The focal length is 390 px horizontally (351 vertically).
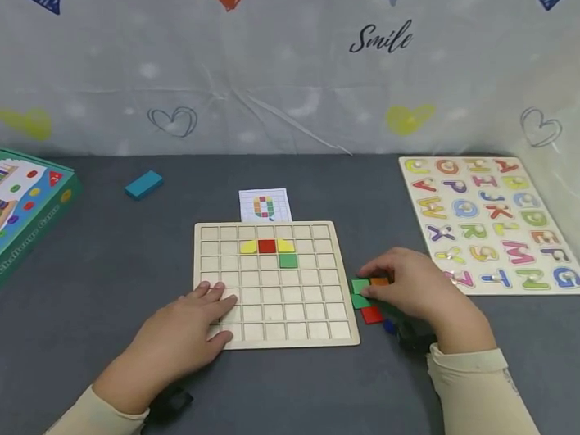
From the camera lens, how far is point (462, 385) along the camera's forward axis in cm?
42.5

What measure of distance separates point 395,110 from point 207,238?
383 mm

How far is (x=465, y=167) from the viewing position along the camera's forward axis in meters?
0.74

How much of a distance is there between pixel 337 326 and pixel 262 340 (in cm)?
10.4

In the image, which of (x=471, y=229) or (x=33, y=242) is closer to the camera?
(x=33, y=242)

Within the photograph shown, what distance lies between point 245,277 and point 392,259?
20.3 cm

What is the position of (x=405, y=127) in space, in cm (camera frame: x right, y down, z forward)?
(19.2, -16.8, 70.4)

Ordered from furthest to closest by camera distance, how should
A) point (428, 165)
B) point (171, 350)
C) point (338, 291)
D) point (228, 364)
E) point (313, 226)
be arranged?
point (428, 165), point (313, 226), point (338, 291), point (228, 364), point (171, 350)

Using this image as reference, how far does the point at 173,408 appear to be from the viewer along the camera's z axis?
42.0 centimetres

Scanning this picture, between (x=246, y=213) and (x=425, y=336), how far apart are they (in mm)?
324

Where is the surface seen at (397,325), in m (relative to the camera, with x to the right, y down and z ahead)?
(0.138, 0.157, 0.516)

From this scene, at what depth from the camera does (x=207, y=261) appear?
56.8 cm

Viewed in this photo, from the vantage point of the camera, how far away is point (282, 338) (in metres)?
0.51

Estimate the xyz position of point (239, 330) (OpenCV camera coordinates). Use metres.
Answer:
(-0.067, 0.170, 0.510)

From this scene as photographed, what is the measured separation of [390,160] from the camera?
763 mm

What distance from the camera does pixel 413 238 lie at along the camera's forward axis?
0.63 meters

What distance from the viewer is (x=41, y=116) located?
22.86 inches

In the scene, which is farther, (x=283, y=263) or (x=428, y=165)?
(x=428, y=165)

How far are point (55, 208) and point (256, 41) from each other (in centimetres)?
40.0

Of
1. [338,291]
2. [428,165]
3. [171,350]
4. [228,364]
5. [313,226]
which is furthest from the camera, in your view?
[428,165]

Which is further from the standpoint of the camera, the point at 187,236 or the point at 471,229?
the point at 471,229

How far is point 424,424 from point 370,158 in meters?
0.49

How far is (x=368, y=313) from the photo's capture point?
0.55m
